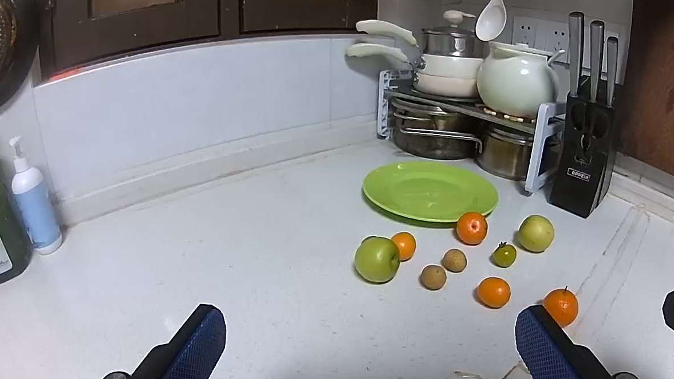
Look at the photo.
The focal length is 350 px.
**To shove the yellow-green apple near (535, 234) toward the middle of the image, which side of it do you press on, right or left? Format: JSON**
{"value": "right"}

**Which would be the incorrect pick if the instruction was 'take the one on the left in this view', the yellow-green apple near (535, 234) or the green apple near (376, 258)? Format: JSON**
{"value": "the yellow-green apple"}

